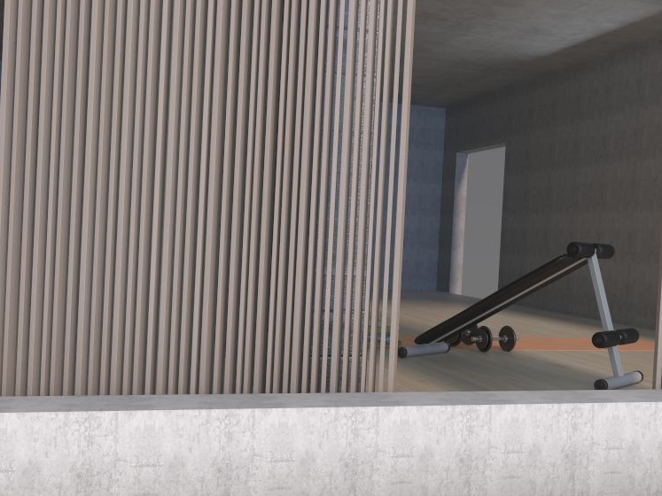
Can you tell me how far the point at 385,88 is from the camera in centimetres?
228

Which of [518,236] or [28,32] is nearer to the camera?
[28,32]

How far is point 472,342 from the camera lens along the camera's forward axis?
5.46 metres

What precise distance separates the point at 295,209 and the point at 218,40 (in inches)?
19.9

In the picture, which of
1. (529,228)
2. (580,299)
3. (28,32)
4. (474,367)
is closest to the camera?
(28,32)

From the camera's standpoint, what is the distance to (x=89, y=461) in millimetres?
1870

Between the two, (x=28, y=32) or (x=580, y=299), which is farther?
(x=580, y=299)

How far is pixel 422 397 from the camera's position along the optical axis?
7.32ft

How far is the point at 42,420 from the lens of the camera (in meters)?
1.84

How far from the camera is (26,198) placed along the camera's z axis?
201cm

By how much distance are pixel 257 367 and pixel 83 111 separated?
2.72 feet

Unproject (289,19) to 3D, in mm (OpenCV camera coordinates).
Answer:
(-117, -643, 2220)

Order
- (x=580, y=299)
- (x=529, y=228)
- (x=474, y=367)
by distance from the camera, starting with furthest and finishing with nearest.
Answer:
(x=529, y=228) > (x=580, y=299) > (x=474, y=367)

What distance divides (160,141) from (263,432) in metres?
0.81

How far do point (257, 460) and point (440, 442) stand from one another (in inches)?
19.9

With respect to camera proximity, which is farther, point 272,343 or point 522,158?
point 522,158

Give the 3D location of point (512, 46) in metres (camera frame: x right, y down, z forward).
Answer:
(1.86, -2.07, 8.05)

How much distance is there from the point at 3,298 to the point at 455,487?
1300 millimetres

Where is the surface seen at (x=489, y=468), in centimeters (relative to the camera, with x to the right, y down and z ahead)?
(44, 61, 218)

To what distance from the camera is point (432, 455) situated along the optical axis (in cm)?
213

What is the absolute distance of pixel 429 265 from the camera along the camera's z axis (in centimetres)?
1190

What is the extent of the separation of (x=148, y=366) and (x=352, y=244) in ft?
2.16

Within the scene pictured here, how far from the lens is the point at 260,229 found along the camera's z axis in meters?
2.19
